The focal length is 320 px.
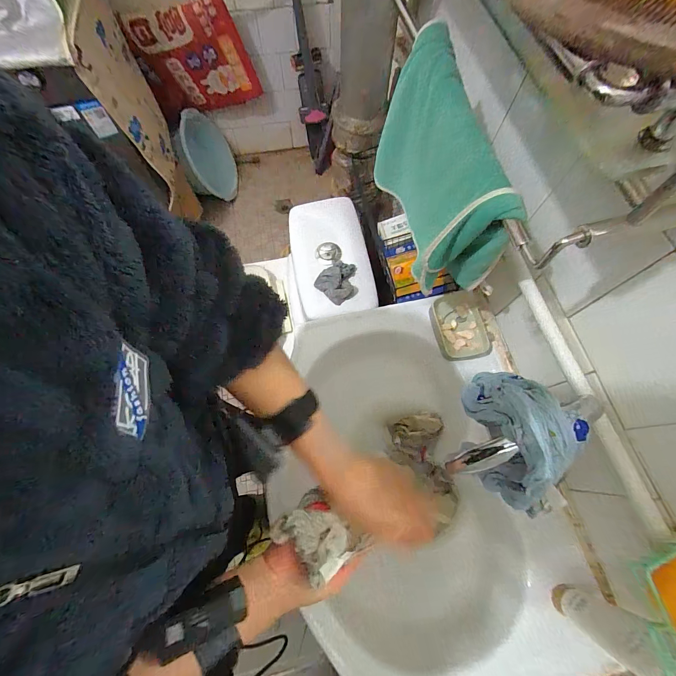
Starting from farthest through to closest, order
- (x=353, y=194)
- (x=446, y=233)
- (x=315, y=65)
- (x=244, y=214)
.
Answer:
(x=244, y=214) > (x=315, y=65) > (x=353, y=194) > (x=446, y=233)

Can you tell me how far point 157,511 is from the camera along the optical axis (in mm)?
212

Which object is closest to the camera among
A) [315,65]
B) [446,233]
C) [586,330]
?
[446,233]

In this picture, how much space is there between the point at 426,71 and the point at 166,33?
1.405m

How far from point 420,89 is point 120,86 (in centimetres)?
137.2

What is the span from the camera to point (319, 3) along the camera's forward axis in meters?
1.238

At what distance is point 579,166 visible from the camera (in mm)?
385

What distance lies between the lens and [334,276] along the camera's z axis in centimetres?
77.8

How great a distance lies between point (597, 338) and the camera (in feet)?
1.370

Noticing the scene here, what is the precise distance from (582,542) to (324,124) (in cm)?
179.2

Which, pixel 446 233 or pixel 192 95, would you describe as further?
pixel 192 95

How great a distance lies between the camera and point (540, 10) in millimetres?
159

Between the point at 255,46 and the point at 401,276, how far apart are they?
4.827 ft

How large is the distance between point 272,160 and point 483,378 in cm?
189.7

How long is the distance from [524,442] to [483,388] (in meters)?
0.099

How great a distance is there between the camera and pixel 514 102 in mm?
452

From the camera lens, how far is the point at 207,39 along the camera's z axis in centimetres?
124.5

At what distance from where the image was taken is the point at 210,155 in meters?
1.679

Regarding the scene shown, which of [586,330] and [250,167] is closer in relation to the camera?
[586,330]

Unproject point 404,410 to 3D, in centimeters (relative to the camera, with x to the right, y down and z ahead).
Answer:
(14.3, 15.7, 69.2)

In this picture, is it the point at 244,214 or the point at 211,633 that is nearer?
the point at 211,633

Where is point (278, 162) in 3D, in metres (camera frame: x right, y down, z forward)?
(-0.340, -1.008, 1.847)

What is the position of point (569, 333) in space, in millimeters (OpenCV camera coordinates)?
(315, -7, 439)
